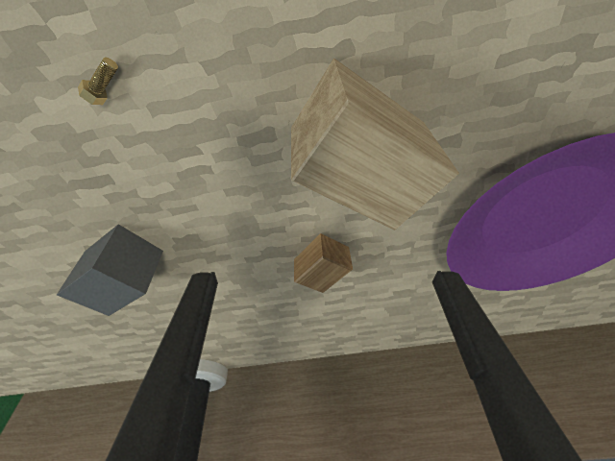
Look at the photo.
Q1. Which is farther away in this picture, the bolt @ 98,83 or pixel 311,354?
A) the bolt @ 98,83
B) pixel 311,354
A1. B

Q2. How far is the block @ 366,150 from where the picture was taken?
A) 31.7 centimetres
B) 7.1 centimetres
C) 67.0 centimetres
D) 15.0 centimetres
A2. D

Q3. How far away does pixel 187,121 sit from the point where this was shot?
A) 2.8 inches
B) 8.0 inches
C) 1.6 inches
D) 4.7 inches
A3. B

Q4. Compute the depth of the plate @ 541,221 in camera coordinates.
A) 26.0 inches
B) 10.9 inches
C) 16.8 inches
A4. B

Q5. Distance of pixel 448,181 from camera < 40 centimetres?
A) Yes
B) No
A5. A

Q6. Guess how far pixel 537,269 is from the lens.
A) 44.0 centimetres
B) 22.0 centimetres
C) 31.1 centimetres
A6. C

